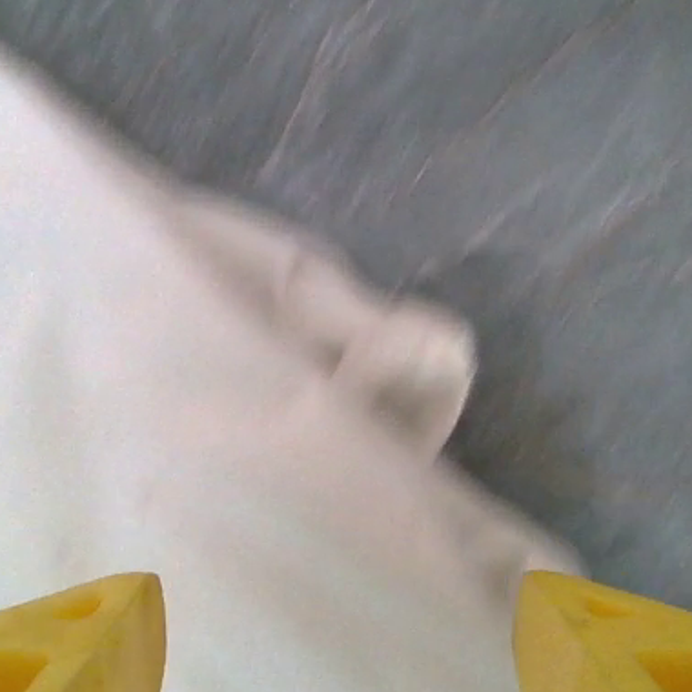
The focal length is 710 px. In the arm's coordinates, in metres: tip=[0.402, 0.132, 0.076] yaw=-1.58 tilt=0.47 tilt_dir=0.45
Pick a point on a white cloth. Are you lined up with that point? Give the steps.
White cloth: at (44, 370)
Going straight down, the gripper lands at: (401, 488)
Offset right in the image: about -0.080 m
Offset up in the image: about 0.024 m
Image right, in the arm's axes = (cos(yaw), sin(yaw)) = (cos(-1.58), sin(-1.58)) = (-0.009, -1.000)
Image up, in the arm's axes = (-sin(yaw), cos(yaw)) = (1.000, -0.009)
Move = offset right * image right + offset up * image up = -0.080 * (-0.009, -1.000) + 0.024 * (1.000, -0.009) = (0.025, 0.080) m
Goal = tip + move = (0.402, 0.132) + (0.025, 0.080) = (0.427, 0.212) m
Distance to move = sqrt(0.025^2 + 0.080^2) = 0.084 m
Lined up (within 0.02 m)? 0.084 >= 0.02, so no
